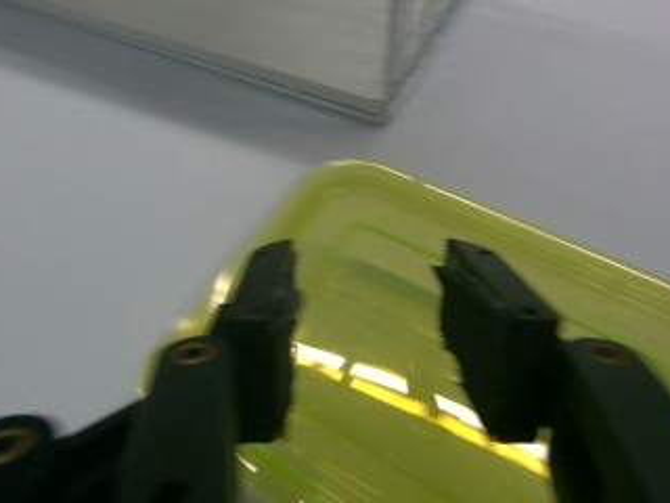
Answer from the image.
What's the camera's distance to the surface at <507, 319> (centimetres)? 7.2 cm
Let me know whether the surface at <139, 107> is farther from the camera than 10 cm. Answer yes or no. Yes
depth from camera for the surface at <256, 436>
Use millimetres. 78 mm
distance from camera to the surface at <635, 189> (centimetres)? 22.2 cm
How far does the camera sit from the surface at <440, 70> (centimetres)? 27.4 cm
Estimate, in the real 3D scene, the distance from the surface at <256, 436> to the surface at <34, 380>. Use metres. 0.151 m
